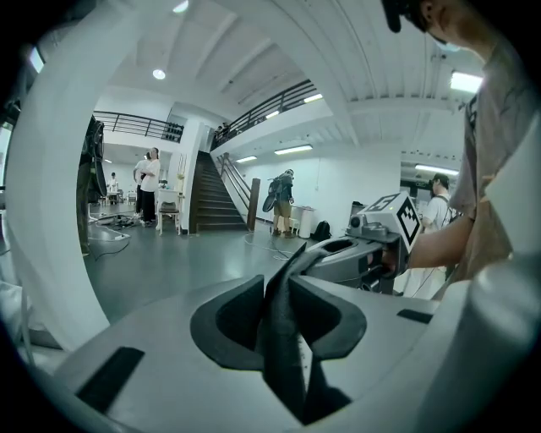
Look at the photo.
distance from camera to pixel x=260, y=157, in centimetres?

459.1 cm

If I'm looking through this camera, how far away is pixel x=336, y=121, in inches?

69.1 in

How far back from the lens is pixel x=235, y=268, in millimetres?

1301 mm

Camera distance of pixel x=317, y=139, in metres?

2.905 m

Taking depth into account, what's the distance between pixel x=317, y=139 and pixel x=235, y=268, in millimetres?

3382 mm

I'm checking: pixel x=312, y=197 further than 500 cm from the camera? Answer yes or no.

No

